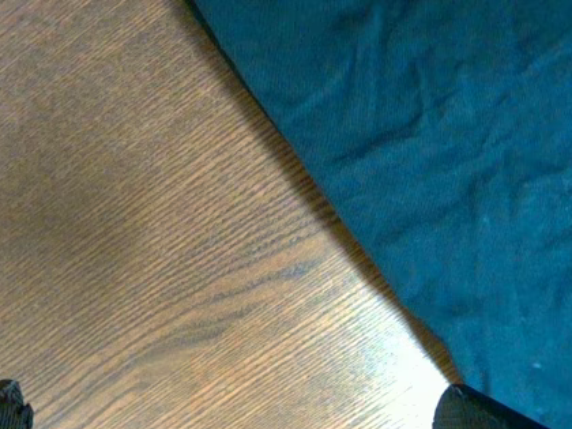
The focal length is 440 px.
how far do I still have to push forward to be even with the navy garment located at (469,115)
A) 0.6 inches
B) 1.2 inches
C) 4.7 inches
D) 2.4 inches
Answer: C
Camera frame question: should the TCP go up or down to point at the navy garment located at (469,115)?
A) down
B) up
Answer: B
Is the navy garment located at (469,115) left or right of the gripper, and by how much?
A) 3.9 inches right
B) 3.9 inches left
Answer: A
